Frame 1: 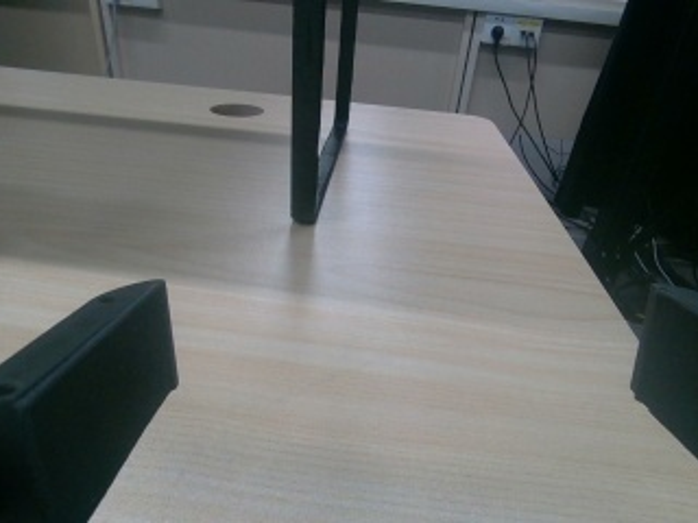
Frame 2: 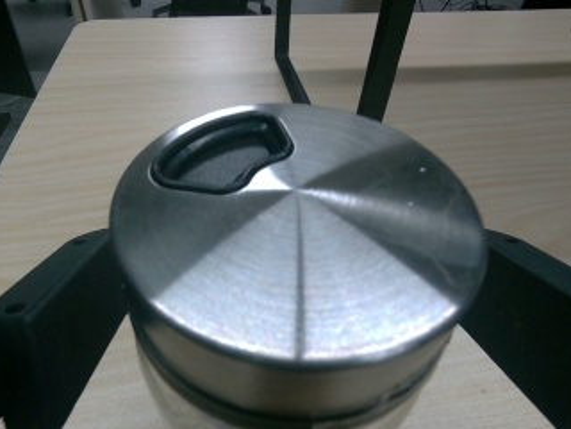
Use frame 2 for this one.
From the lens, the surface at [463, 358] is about 160 millimeters away.
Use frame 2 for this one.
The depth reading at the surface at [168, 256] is 64 millimeters.
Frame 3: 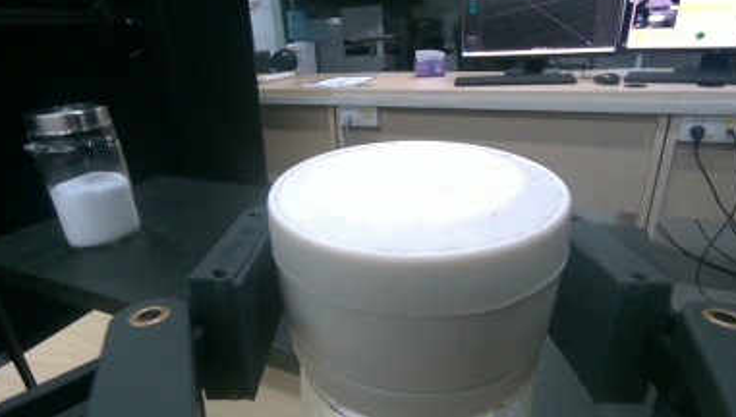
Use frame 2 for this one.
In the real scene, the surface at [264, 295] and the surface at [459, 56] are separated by 383 millimeters, point to point.
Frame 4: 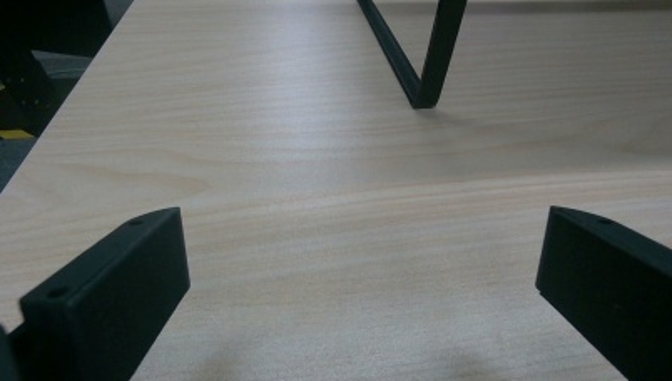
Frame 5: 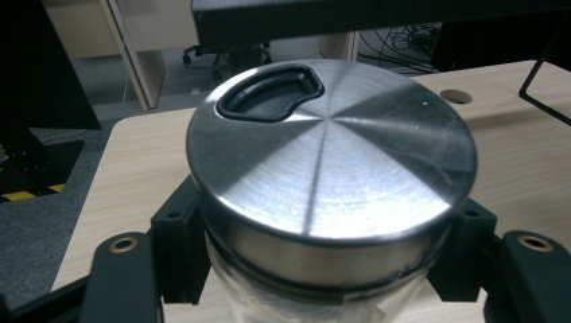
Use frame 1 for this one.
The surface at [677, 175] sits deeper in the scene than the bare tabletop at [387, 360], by 965 millimeters.
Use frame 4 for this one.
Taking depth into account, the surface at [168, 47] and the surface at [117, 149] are 107 millimeters apart.
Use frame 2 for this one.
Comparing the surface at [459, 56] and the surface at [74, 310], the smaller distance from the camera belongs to the surface at [74, 310].
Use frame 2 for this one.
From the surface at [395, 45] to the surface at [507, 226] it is 118 millimeters.
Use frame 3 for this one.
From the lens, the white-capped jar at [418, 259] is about 60 millimeters away.
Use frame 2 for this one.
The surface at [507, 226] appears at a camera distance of 218 millimeters.
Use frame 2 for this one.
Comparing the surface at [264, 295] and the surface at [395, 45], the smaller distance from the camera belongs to the surface at [264, 295].
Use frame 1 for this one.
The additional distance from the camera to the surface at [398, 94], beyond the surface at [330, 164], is 1149 millimeters.
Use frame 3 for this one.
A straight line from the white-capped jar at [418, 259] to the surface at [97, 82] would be 1509 millimeters long.
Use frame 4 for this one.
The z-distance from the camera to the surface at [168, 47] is 247 millimeters.
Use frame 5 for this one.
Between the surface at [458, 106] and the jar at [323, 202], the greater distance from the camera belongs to the surface at [458, 106].
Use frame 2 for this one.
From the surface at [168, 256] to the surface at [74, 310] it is 23 millimeters.
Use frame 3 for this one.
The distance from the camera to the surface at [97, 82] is 1260 millimeters.
